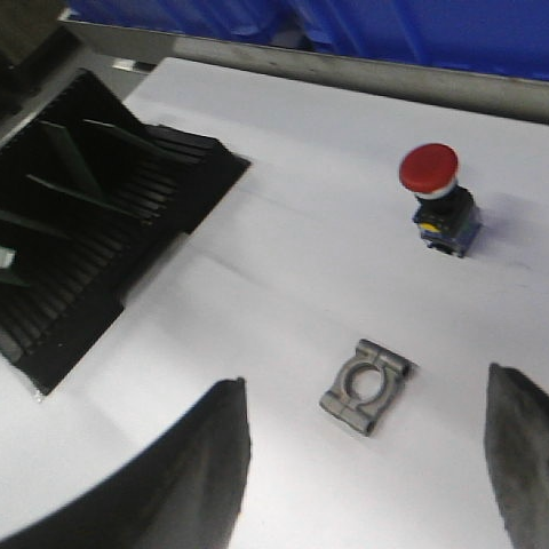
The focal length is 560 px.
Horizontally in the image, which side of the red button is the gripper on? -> left
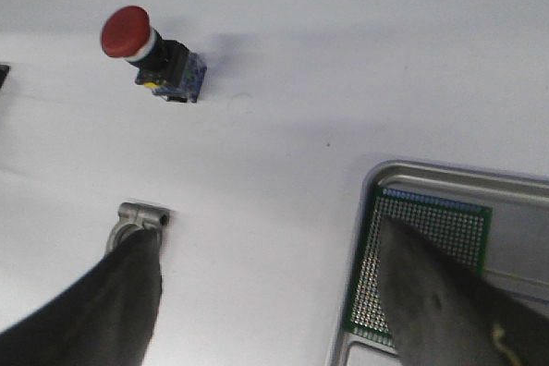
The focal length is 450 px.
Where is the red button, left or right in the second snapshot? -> left
